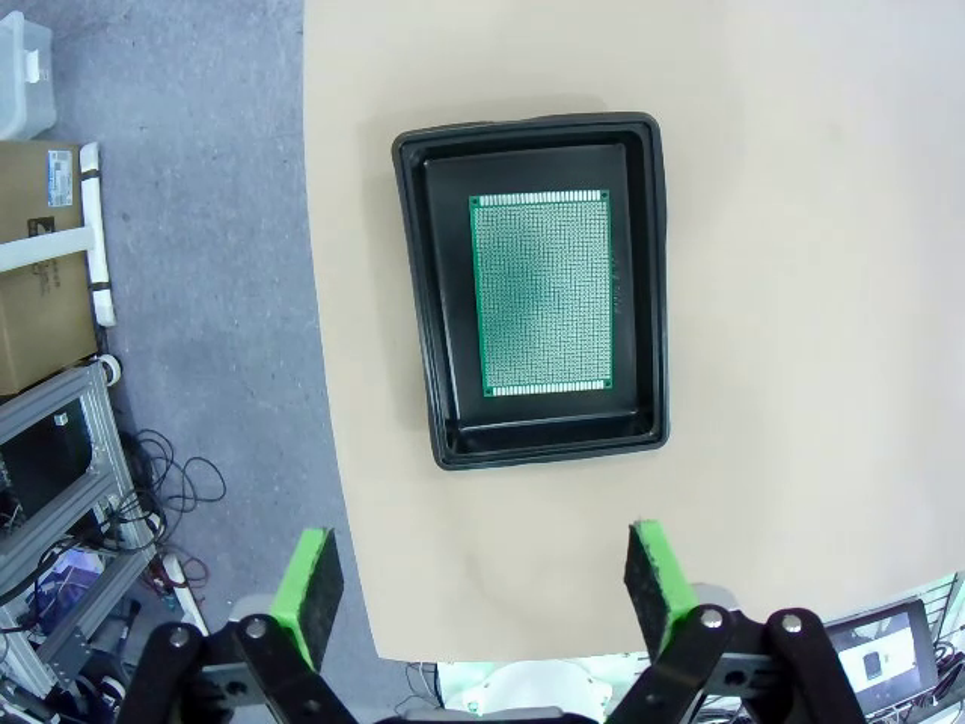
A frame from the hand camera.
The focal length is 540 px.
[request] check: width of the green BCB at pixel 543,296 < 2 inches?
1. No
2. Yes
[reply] 1. No
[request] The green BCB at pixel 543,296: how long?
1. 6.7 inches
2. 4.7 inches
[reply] 2. 4.7 inches
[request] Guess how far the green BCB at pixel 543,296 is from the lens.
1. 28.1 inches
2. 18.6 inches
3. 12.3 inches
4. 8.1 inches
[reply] 3. 12.3 inches
